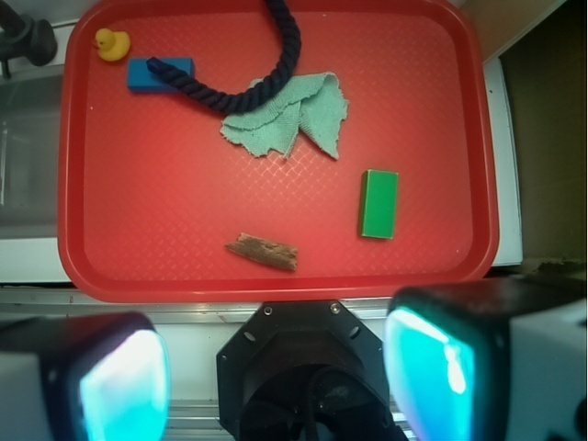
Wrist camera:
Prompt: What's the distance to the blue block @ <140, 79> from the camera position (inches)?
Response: The depth is 11 inches.

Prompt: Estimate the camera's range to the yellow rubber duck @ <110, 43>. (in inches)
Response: 11 inches, roughly.

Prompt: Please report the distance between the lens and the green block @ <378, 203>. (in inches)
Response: 11 inches or so.

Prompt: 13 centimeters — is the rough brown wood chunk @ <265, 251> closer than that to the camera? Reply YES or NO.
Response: NO

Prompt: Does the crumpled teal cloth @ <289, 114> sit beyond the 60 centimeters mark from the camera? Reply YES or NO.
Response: NO

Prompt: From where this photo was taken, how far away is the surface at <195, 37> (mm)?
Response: Roughly 290 millimeters.

